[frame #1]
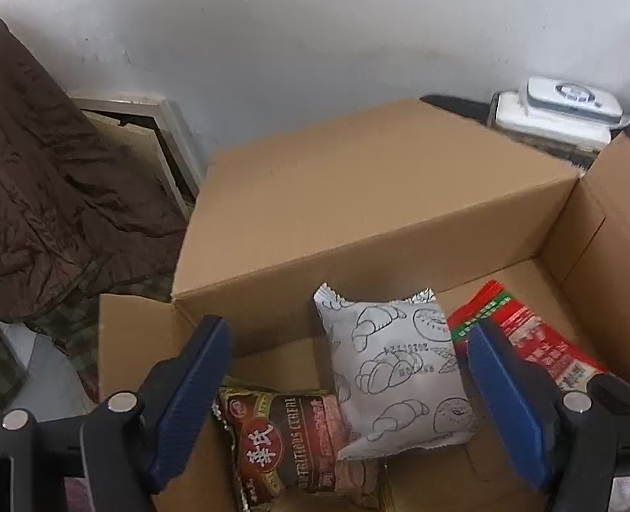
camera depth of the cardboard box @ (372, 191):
224 mm
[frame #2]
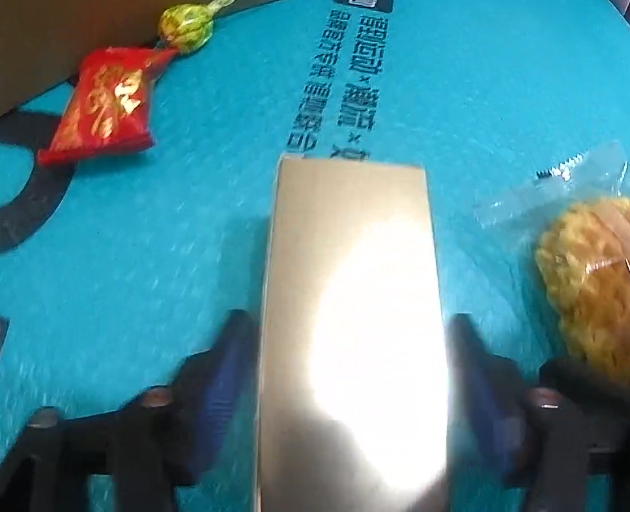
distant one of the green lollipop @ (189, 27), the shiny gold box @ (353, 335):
the green lollipop
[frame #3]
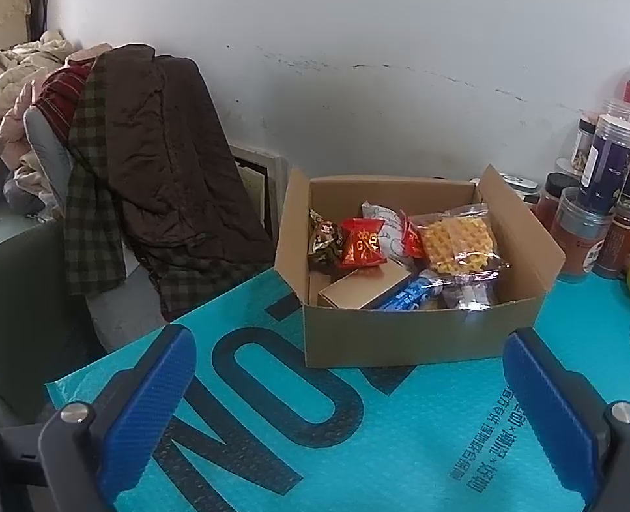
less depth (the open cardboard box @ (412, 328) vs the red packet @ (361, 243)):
the open cardboard box
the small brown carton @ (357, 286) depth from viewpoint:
421 mm
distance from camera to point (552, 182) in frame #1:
188 mm
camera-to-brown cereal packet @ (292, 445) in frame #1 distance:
169 mm
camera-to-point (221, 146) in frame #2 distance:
157 mm
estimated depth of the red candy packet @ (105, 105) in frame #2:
136 mm
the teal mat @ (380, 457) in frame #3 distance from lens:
303 mm
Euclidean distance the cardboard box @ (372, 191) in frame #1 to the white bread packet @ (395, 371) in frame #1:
103 mm
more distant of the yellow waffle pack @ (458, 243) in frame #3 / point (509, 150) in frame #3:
point (509, 150) in frame #3
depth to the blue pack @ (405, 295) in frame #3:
420 mm
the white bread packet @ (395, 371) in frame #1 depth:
175 mm
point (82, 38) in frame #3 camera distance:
1597 mm
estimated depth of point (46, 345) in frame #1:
533 mm
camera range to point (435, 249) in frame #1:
206 mm
